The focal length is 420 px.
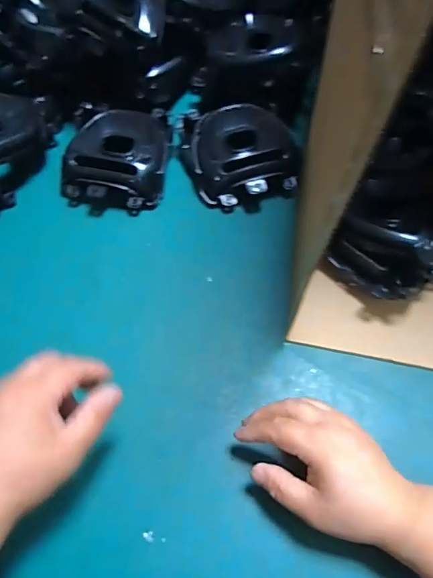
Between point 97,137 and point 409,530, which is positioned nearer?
point 409,530

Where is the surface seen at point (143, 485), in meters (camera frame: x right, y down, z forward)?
(-0.065, 0.175, 0.375)

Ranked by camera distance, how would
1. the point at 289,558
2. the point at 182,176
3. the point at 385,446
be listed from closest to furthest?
the point at 289,558 → the point at 385,446 → the point at 182,176

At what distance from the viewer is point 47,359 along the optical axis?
1.091 ft

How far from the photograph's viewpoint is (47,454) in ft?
0.960

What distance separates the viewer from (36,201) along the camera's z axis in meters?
0.547

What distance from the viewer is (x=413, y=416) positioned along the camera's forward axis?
40.6 cm

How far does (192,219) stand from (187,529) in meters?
0.340

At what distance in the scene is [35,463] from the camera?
0.942 ft

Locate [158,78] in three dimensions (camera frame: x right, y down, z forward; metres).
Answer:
(-0.084, -0.307, 0.612)

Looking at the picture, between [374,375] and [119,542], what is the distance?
0.277 meters

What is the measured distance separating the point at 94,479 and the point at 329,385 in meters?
0.236

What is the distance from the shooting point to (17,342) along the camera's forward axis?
50.4 cm

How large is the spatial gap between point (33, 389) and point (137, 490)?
14.2 centimetres

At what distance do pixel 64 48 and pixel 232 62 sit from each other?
0.222 metres

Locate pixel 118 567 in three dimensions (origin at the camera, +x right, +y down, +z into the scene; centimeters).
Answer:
(-7.9, 22.7, 34.3)

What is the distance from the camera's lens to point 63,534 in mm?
357

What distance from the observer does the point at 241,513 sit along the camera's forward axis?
0.365 meters

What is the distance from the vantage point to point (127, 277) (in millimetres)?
497

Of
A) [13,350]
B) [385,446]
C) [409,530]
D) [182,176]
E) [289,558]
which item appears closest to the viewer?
[409,530]

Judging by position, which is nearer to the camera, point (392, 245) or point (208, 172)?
point (392, 245)

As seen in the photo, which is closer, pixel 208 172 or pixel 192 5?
pixel 208 172

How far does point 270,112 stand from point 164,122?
0.139 metres
